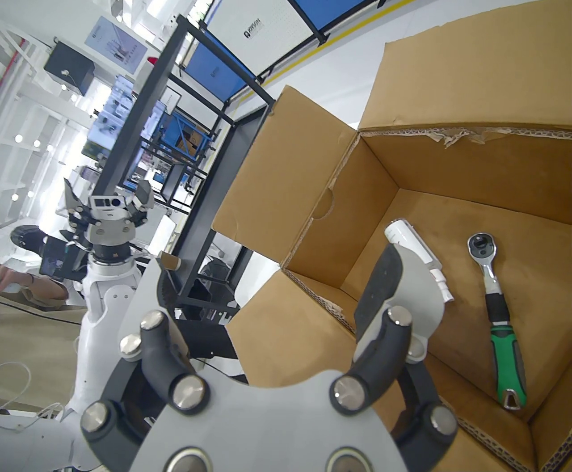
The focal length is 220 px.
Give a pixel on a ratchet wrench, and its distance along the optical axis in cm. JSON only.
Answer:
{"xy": [495, 291], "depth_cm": 24.0}

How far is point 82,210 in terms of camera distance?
33.2 cm

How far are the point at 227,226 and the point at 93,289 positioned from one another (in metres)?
0.267

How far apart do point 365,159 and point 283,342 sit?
0.932 ft

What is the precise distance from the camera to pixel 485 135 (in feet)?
0.610

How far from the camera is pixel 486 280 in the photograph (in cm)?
25.0

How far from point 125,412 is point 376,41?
2472mm

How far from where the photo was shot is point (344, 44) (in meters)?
1.977

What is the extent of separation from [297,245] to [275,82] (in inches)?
130.22

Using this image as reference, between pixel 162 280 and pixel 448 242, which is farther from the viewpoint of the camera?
pixel 448 242

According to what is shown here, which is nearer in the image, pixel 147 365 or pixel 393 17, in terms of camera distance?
pixel 147 365

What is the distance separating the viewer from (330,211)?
13.23 inches

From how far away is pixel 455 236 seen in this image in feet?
0.991

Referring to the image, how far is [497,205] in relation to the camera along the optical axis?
268 millimetres

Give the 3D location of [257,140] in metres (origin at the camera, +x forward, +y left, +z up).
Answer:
(0.301, 0.027, 0.136)

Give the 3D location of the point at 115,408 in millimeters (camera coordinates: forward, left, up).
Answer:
(65, 50, -53)

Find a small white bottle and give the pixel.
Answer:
(412, 246)

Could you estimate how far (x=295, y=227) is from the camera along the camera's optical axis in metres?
0.331

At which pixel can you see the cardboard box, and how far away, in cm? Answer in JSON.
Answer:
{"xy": [447, 81], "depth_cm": 21.1}

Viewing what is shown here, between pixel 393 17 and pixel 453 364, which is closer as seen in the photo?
pixel 453 364
